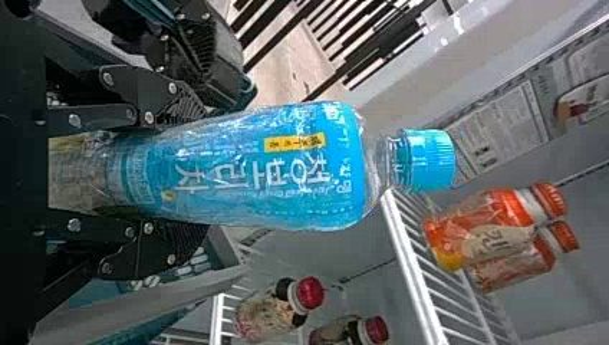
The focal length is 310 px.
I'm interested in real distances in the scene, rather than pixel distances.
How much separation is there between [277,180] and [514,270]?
407mm

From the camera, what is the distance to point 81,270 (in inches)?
4.18

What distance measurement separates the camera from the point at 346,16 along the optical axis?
3394mm

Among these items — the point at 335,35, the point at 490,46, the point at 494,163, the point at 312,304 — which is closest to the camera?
the point at 490,46

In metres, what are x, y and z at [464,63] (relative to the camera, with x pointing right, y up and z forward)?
(0.162, 0.112, 0.324)

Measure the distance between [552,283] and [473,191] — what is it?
18.8cm

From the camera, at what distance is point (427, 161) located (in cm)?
12.2

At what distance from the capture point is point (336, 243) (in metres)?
0.57

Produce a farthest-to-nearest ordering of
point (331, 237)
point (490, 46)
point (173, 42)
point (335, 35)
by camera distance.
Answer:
point (335, 35) → point (331, 237) → point (490, 46) → point (173, 42)

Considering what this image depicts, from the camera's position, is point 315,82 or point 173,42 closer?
point 173,42

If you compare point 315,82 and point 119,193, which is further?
point 315,82

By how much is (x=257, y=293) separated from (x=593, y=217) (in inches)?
20.95

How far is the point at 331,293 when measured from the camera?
0.69m

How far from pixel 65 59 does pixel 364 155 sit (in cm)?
10.7

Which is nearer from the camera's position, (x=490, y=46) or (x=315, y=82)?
(x=490, y=46)

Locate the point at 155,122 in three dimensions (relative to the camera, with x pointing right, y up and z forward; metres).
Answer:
(-0.069, 0.022, 0.140)

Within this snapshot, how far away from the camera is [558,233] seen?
0.38 metres

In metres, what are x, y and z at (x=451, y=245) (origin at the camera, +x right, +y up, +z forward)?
(0.146, -0.076, 0.318)

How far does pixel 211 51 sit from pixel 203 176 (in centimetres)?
10.8

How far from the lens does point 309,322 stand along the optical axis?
0.57 m

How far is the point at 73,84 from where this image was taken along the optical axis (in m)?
0.11

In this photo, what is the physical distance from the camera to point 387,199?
1.051ft

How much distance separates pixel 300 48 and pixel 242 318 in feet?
8.16
